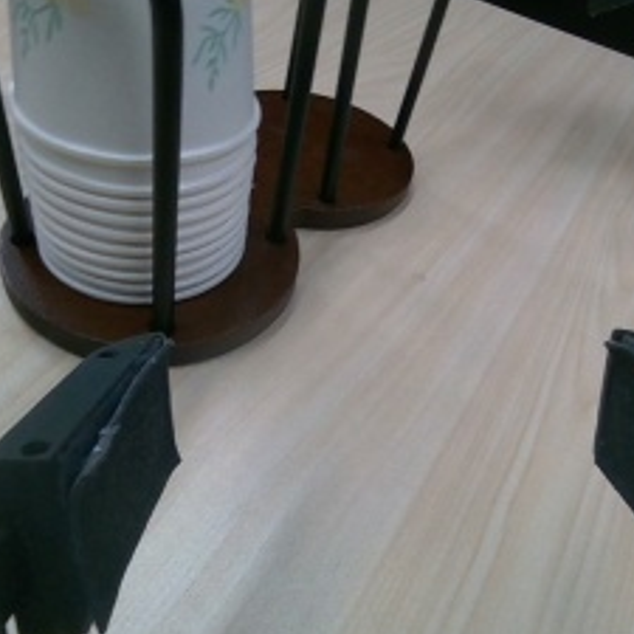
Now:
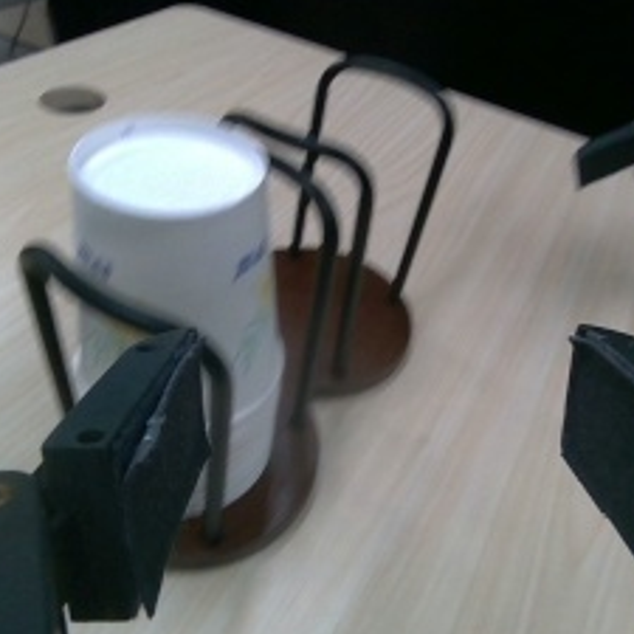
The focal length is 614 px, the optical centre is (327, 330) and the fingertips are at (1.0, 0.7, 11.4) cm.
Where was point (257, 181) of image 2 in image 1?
out of view
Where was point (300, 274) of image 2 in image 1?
[288, 112]
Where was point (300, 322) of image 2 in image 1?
[275, 148]
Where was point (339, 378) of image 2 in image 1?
[327, 203]
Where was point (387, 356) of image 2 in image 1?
[383, 192]
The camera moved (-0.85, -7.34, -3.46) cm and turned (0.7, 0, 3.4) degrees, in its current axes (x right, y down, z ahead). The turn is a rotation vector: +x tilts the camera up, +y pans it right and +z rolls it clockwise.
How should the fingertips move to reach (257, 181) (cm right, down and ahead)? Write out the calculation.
Same point in image 1: out of view, so can't triangulate
Depth by eye ≈ 16.7 cm
Right of the camera = (x − centre x) × depth ÷ focal length = (257 − 327) × 16.7 ÷ 614 = -1.9 cm
Down from the camera = (y − centre y) × depth ÷ focal length = (181 − 330) × 16.7 ÷ 614 = -4.1 cm
From the fingertips = (right, down, depth) − fingertips = (-1.9, -4.1, 16.7) − (1.0, 0.7, 11.4) = (-2.9, -4.8, 5.3) cm
Is that point where the fingertips would close? no
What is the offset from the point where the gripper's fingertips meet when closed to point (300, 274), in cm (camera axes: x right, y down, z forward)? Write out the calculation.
Same point in image 1: (288, 112)
Lens distortion: small
Corrected for the turn = (288, 112) rotated by (-0.7, 0, -3.4) degrees = (276, 123)
Parallax in y = 123 − 274 = -151 px
Pixels from centre = 123 − 330 = -207 px
Depth = (focal length × move down − pixels from centre × move ahead) ÷ parallax = (614 × (-7.34) − (-207) × (-3.46)) ÷ (-151) = (-4506.76 − 716.22) ÷ (-151) = -5222.98 ÷ (-151) = 34.6 cm
Right of the camera = (x − centre x) × depth ÷ focal length = (300 − 327) × 34.6 ÷ 614 = -1.5 cm
Down from the camera = (y − centre y) × depth ÷ focal length = (274 − 330) × 34.6 ÷ 614 = -3.2 cm
From the fingertips = (right, down, depth) − fingertips = (-1.5, -3.2, 34.6) − (1.0, 0.7, 11.4) = (-2.5, -3.9, 23.2) cm
Is that point where the fingertips would close? no
